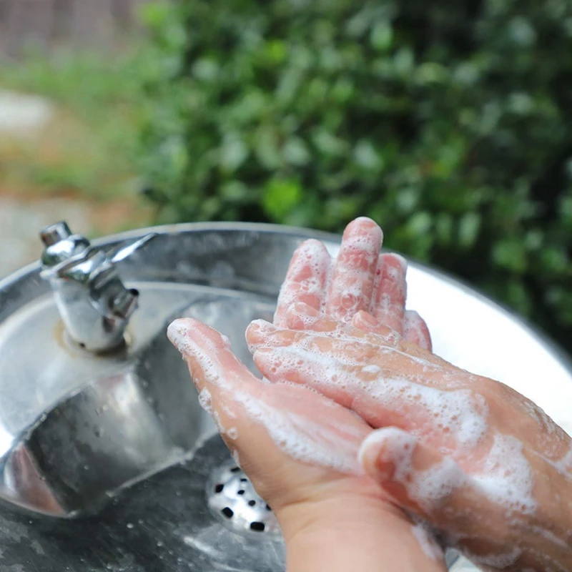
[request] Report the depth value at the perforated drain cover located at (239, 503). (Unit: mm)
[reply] Estimated at 711 millimetres.
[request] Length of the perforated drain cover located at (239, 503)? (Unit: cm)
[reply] Probably 6.6 centimetres.
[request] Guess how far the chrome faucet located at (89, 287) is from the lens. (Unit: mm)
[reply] 699 millimetres.
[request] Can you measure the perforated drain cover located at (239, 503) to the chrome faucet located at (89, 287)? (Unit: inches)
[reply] It's about 7.4 inches.
